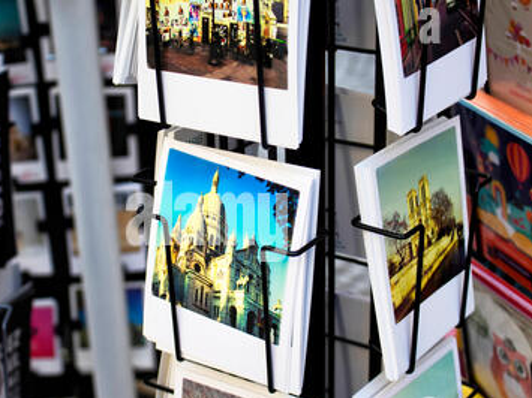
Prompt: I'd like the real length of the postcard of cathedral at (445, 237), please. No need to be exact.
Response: About 5 inches.

